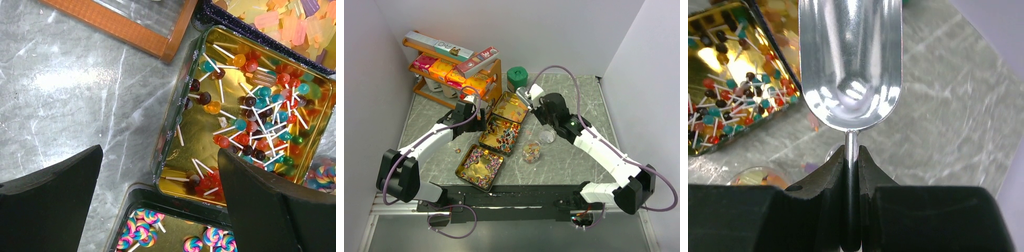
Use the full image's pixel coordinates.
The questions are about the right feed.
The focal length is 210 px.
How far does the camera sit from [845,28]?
0.12 m

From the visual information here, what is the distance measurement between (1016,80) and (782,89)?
589 mm

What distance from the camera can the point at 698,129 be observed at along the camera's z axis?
29.6 centimetres

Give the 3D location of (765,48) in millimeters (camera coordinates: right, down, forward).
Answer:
(-156, -127, 339)

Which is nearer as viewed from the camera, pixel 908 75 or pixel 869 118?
pixel 869 118

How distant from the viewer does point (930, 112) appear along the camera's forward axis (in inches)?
17.69

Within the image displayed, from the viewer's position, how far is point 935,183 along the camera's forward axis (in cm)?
43.9

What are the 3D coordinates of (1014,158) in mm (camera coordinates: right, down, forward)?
(398, 87, 524)

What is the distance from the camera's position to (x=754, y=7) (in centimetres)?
30.1

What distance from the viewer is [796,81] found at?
31.1cm

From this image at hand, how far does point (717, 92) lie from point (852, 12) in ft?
0.95

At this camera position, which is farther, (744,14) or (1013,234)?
(1013,234)

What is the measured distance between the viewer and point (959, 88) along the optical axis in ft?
1.58

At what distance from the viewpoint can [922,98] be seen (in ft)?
1.46

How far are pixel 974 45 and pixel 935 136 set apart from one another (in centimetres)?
26.2

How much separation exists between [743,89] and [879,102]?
0.915 feet

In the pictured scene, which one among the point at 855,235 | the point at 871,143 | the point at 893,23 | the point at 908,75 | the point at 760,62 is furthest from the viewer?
the point at 908,75
